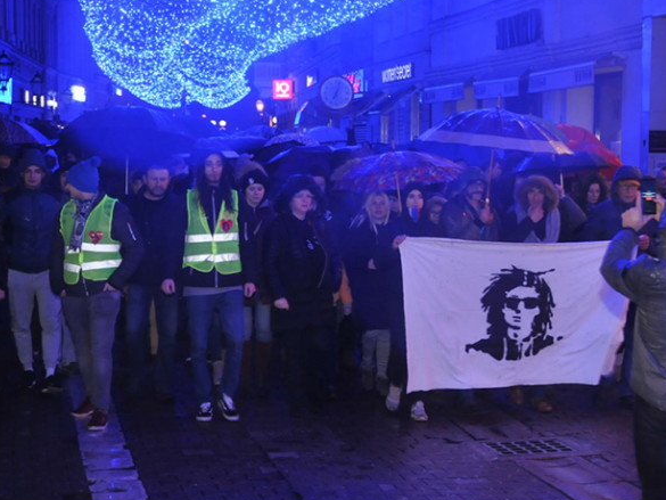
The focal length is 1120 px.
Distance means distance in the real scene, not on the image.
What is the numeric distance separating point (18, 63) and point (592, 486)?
4262 cm

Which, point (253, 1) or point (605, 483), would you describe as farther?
point (253, 1)

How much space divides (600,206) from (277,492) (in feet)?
12.9

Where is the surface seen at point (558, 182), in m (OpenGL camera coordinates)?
(2.50, 0.75, -12.31)

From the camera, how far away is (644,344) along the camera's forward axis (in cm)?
485

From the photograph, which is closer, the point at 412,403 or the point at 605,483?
the point at 605,483

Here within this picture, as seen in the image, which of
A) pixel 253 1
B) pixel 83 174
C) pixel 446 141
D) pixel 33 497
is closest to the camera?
pixel 33 497

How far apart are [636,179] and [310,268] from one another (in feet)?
8.77

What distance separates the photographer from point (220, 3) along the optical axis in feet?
83.7

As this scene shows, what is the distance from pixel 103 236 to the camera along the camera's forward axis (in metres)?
7.94

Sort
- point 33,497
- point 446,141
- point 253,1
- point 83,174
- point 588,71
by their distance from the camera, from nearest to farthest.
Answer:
point 33,497
point 83,174
point 446,141
point 588,71
point 253,1

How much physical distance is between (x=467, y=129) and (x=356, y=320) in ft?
7.25

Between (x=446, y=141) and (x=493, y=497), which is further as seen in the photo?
(x=446, y=141)

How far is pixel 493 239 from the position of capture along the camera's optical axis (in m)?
9.11

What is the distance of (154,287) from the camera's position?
8724 millimetres

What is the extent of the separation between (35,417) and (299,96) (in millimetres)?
50826

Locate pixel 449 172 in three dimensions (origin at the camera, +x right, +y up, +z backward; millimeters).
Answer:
(1049, 699, -10055)

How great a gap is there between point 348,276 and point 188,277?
1.38 metres

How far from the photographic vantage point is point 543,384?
335 inches

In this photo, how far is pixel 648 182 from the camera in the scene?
6121 millimetres

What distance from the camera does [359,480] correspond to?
21.9ft

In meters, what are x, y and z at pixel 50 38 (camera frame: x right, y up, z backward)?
(-15.09, 11.33, -60.44)

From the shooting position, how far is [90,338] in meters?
7.92
